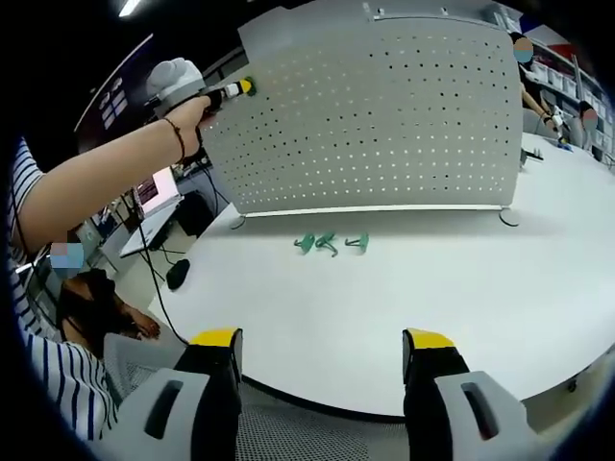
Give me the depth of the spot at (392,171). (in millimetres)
About 353 millimetres
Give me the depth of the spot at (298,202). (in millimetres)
About 481 millimetres
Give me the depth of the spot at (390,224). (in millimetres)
About 379 millimetres
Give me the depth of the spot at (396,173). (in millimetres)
About 353 millimetres
